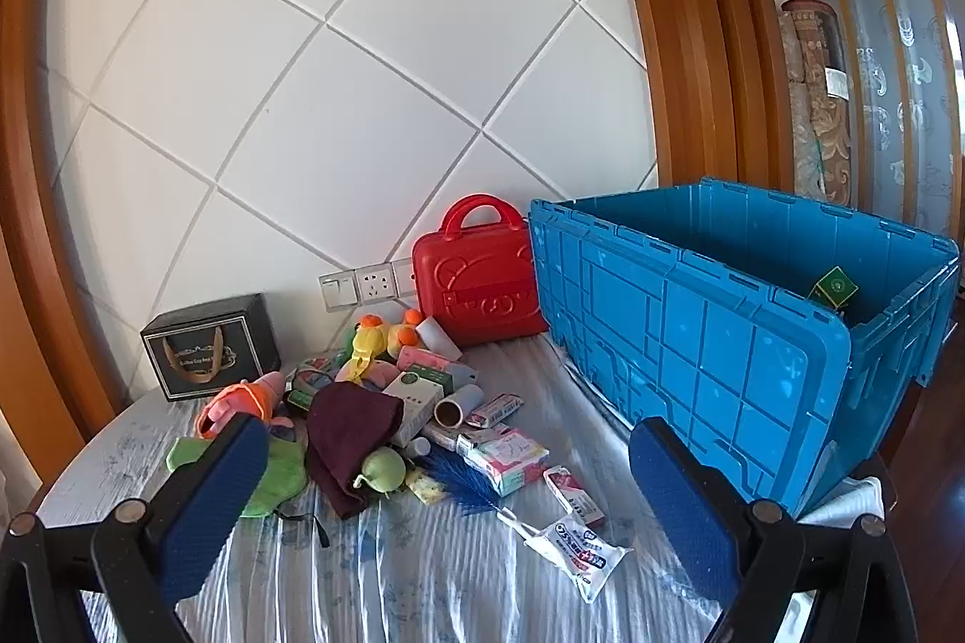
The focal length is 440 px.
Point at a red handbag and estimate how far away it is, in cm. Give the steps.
Position in the image: (476, 283)
Edges: (461, 200), (488, 341)
Apparent span = sqrt((488 - 461)^2 + (341 - 200)^2) = 144 px
Physical span ≈ 28.7 cm
Distance from the camera = focal length * physical span / apparent span = 440 * 28.7 / 144 = 87.7 cm
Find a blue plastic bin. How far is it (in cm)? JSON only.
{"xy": [671, 293], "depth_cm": 37.3}
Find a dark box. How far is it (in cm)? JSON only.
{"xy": [216, 344], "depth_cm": 81.5}
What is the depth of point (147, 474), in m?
0.61
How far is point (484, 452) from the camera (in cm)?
54.3
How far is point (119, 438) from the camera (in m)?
0.72
